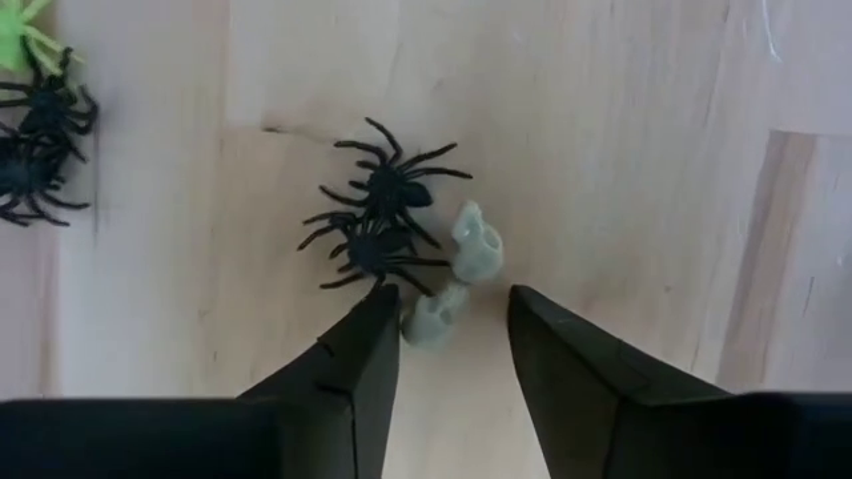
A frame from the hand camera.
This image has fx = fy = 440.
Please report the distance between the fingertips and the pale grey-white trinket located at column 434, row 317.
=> 0.8 centimeters
